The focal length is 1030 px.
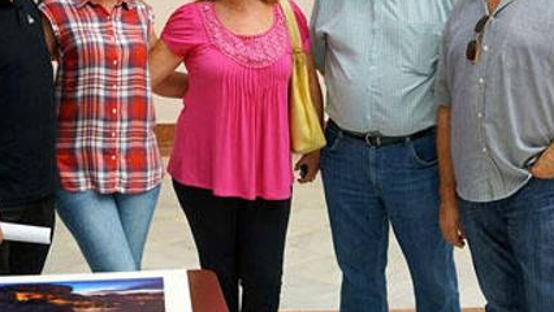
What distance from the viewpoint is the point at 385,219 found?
11.8 ft

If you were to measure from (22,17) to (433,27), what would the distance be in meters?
1.30

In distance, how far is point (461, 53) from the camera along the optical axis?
3.09 m

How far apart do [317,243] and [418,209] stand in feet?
9.76

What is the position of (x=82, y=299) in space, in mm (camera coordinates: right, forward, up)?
(-402, 2099, -298)

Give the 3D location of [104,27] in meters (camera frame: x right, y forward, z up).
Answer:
(-0.52, 3.07, 0.39)

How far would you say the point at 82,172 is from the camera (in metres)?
3.09

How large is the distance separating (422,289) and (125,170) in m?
1.15

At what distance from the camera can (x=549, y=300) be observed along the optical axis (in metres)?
3.05

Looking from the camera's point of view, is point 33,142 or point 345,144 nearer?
point 33,142

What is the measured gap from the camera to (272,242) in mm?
3448

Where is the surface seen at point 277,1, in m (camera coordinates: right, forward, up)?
(0.00, 3.40, 0.50)

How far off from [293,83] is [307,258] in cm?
281

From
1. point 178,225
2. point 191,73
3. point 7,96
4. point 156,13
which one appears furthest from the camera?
point 156,13

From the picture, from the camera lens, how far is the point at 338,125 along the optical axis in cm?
351

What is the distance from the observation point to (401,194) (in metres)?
3.44

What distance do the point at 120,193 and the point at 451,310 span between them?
1.26m

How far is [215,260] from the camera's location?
3.46 meters

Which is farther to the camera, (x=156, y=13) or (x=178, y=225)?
(x=156, y=13)

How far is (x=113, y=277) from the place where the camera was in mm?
2247

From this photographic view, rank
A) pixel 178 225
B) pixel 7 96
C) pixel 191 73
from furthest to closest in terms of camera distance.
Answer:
1. pixel 178 225
2. pixel 191 73
3. pixel 7 96

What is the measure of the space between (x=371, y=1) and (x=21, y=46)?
1163 millimetres

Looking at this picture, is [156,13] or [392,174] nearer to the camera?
[392,174]
